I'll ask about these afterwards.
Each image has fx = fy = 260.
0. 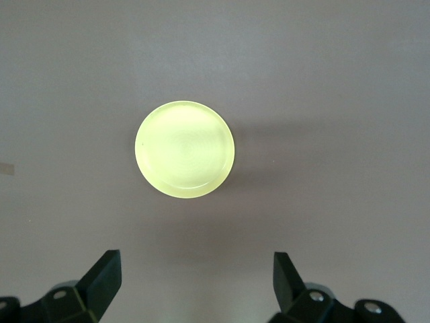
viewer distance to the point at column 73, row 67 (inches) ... 18.3
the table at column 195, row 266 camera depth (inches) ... 22.3
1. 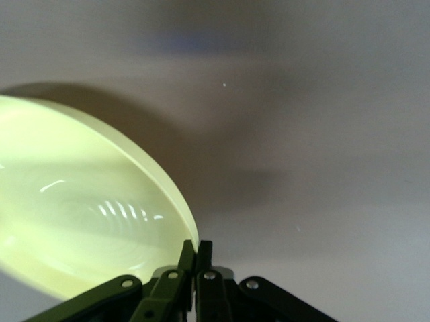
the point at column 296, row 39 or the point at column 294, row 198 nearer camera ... point at column 296, row 39
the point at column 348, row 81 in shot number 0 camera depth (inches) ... 18.4
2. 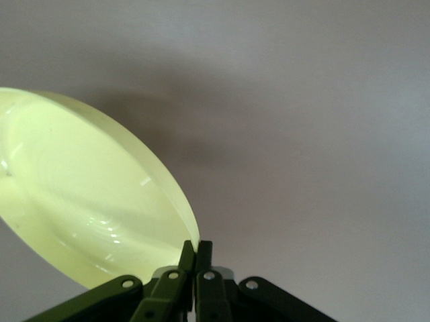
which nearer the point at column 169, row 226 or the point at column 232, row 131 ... point at column 169, row 226
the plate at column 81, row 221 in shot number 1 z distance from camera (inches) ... 7.6
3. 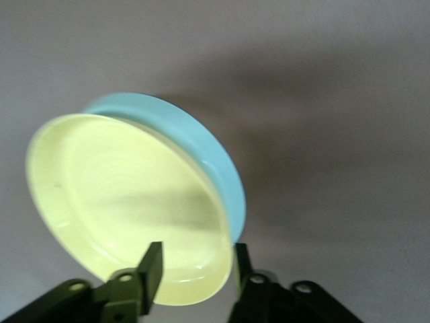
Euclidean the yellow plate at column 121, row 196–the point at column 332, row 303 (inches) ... 6.8
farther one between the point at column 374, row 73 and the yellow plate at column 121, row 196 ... yellow plate at column 121, row 196
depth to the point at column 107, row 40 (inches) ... 7.5
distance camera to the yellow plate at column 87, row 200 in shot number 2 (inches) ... 7.2
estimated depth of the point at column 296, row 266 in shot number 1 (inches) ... 9.5
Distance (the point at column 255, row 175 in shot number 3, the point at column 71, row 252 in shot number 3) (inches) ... 7.2
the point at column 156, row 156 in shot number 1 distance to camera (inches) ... 7.0
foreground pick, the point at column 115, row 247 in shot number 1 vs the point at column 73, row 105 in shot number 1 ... point at column 73, row 105 in shot number 1
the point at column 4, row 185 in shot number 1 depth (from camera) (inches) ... 7.1
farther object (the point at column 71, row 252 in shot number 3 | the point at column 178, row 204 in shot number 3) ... point at column 71, row 252 in shot number 3
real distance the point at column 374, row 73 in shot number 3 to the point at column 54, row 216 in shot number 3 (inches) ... 10.5
